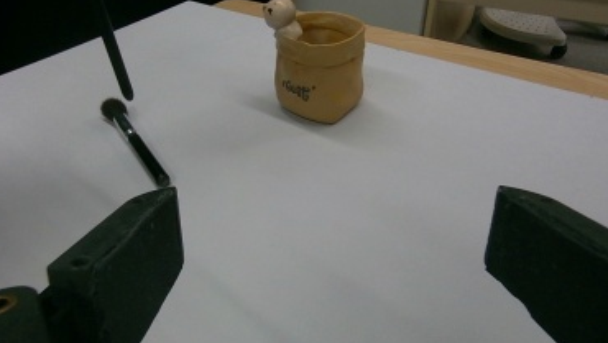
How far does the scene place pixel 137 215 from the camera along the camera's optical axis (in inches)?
3.07

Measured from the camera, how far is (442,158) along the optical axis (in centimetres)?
29.0

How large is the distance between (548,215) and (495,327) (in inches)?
5.60

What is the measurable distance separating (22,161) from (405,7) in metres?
1.41

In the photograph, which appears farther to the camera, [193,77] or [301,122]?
[193,77]

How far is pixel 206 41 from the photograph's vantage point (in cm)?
49.8

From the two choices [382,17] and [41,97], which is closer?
[41,97]

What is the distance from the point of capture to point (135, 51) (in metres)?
0.49

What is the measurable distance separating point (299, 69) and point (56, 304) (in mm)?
270

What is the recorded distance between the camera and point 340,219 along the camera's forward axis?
25.0 cm

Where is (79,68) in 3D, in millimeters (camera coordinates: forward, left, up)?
(464, 292, 135)

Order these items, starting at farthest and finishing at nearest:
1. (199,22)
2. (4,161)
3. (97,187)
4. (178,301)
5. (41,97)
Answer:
(199,22)
(41,97)
(4,161)
(97,187)
(178,301)

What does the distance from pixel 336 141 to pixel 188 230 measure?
14.4cm

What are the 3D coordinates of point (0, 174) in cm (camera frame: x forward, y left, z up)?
(31.3, 26.9, -0.3)

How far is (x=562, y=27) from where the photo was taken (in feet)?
5.78

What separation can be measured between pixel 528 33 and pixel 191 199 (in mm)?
1828

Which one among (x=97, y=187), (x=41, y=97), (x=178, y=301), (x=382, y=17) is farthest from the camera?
(x=382, y=17)

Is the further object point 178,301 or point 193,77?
point 193,77

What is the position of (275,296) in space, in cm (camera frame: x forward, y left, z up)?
(21.1, 1.7, -7.4)

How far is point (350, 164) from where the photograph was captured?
11.49 inches

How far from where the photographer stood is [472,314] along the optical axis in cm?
19.5

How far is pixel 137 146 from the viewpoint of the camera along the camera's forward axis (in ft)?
1.03
